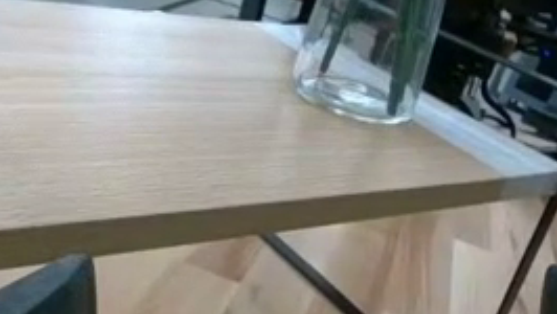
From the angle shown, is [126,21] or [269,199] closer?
[269,199]

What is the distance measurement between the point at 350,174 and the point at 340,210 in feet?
0.070

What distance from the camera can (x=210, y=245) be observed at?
17.99 inches

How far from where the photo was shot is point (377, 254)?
50.6 cm

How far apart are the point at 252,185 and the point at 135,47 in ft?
0.429

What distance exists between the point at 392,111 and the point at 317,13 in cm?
5.5

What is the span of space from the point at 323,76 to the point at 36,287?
0.220m

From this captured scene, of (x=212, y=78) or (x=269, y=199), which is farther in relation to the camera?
(x=212, y=78)

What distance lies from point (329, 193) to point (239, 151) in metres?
0.035

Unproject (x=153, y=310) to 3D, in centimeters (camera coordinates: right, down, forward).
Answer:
(-7.1, 8.7, 38.1)

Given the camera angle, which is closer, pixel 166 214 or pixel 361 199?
pixel 166 214

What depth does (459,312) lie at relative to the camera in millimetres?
462

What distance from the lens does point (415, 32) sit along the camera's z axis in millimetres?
292

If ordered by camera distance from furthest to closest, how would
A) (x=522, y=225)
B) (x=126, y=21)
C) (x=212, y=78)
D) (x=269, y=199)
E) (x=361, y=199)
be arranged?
(x=522, y=225), (x=126, y=21), (x=212, y=78), (x=361, y=199), (x=269, y=199)

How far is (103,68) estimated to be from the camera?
0.903 feet

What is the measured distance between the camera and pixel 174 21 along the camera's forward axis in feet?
1.198

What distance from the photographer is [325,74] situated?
297mm

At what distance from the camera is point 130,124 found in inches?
9.06

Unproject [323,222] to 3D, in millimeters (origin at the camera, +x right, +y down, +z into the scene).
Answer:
(14, 22, 220)

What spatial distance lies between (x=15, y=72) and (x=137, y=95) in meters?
0.045

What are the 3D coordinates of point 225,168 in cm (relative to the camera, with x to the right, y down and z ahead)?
(-1.7, 0.4, 21.6)

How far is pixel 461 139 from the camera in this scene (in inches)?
12.21

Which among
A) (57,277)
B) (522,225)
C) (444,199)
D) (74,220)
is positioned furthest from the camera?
(522,225)
